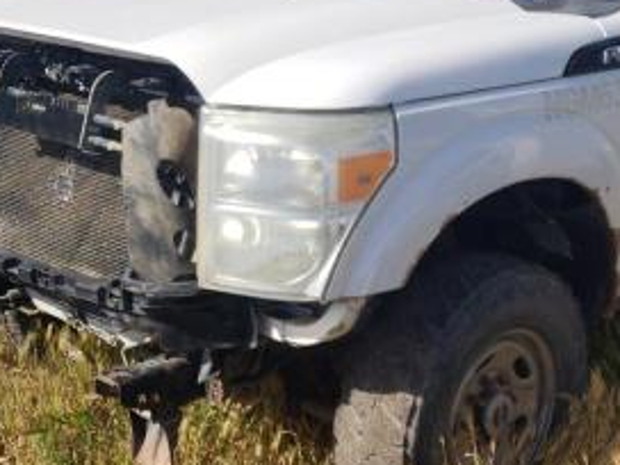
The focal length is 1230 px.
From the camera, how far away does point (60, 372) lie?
13.2 feet

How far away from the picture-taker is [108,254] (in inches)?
127

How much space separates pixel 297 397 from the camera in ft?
12.1

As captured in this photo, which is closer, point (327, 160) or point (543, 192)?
point (327, 160)

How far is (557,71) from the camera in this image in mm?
3208

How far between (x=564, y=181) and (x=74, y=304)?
133 centimetres

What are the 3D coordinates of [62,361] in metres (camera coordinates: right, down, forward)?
(-0.77, 0.40, 4.06)

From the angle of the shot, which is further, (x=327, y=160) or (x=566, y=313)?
(x=566, y=313)

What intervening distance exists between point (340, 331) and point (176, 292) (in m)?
0.39

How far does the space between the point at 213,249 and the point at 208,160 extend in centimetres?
20

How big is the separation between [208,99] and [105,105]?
1.77ft

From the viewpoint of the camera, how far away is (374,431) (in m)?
3.04

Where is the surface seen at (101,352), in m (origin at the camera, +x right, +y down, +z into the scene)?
(-0.67, 0.39, 4.15)

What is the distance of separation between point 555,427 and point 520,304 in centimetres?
48

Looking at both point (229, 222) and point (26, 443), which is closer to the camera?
point (229, 222)

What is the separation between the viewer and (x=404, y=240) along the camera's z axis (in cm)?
285

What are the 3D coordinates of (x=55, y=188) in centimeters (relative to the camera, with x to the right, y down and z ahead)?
(-67, -12, 339)

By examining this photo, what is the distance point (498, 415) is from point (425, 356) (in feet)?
1.35

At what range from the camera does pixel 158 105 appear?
2.98 metres

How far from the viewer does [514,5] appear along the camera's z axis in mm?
3436

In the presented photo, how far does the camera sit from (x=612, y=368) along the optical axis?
413 centimetres
